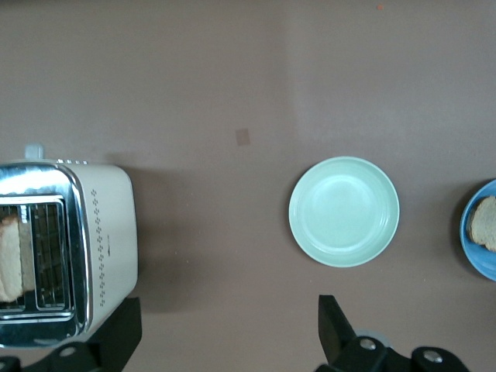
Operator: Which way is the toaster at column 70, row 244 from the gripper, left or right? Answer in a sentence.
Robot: From the hand's current position, the toaster at column 70, row 244 is to the left.
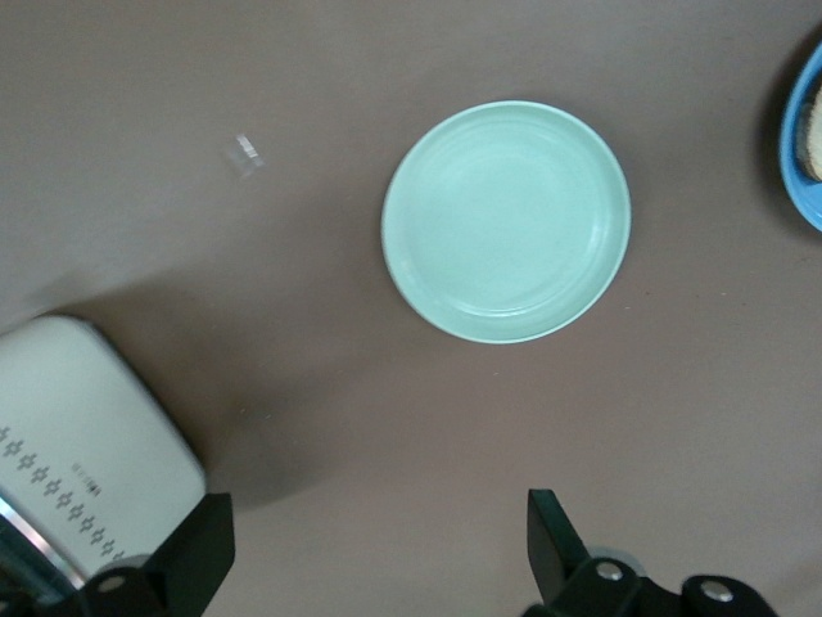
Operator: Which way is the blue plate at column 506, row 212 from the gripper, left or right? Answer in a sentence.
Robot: From the hand's current position, the blue plate at column 506, row 212 is to the right.
